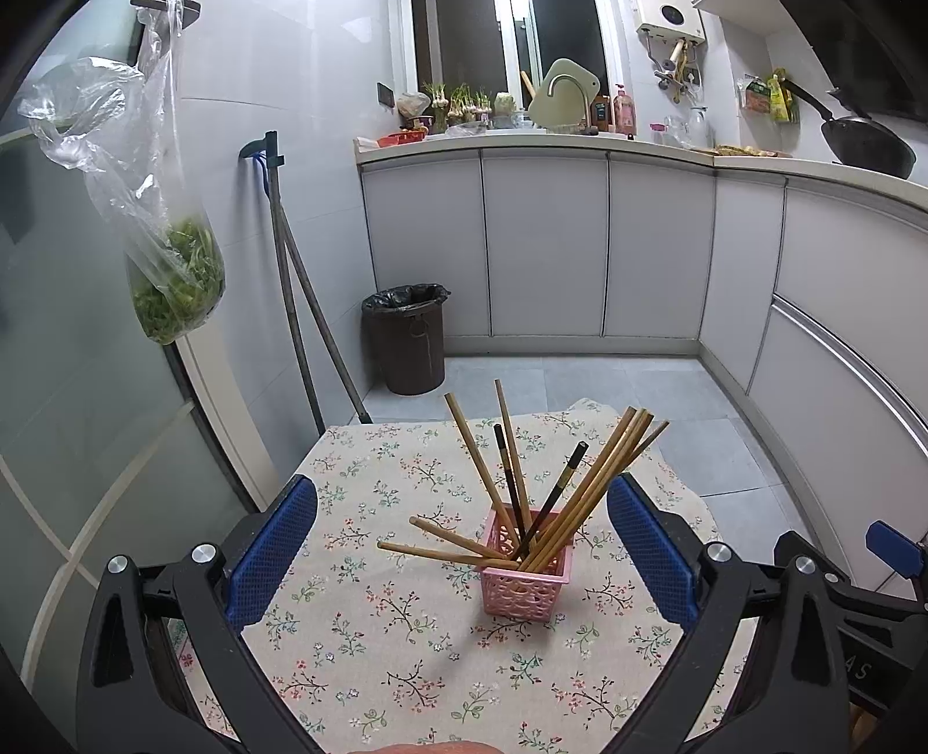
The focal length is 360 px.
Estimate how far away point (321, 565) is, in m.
0.356
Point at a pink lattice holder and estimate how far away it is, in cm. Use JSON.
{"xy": [510, 595], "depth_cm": 27.0}
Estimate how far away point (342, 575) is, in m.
0.346
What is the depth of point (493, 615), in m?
0.303
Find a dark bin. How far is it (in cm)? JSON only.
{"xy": [401, 318], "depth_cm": 99.8}
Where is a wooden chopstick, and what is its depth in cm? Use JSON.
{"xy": [452, 535], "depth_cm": 22.6}
